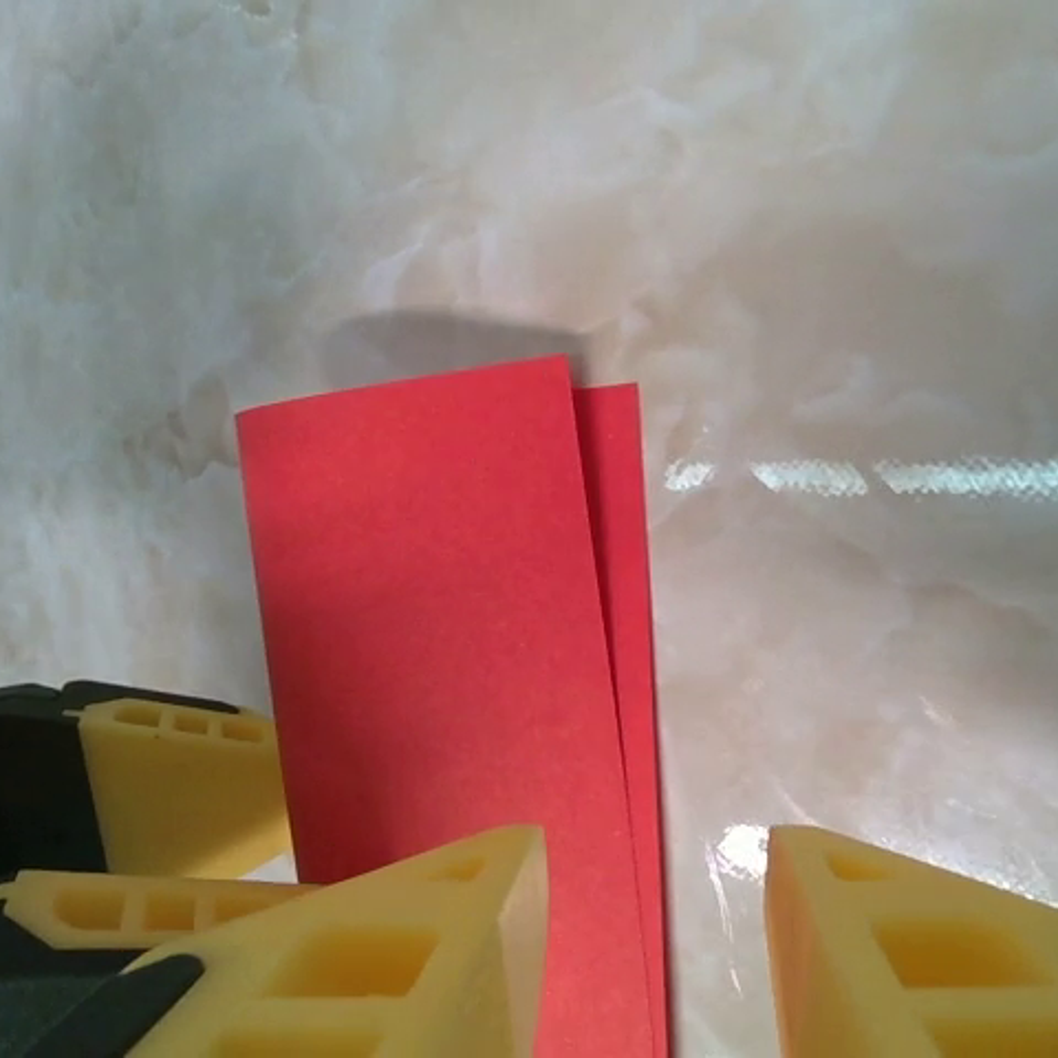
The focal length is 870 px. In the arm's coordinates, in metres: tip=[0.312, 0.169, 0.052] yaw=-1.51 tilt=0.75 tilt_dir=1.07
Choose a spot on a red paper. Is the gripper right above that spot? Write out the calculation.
Red paper: pixel (415, 508)
Where the gripper would land: (842, 758)
Offset right in the picture: about -0.077 m
Offset up in the picture: about 0.036 m
Picture right, in the arm's axes = (cos(yaw), sin(yaw)) = (cos(-1.51), sin(-1.51)) = (0.061, -0.998)
Picture up, in the arm's axes = (-sin(yaw), cos(yaw)) = (0.998, 0.061)
Move = offset right * picture right + offset up * picture up = -0.077 * (0.061, -0.998) + 0.036 * (0.998, 0.061) = (0.031, 0.079) m
New position = tip + move = (0.312, 0.169) + (0.031, 0.079) = (0.343, 0.248) m
Length of the move = sqrt(0.031^2 + 0.079^2) = 0.085 m
Lined up (within 0.02 m)? 0.085 >= 0.02, so no
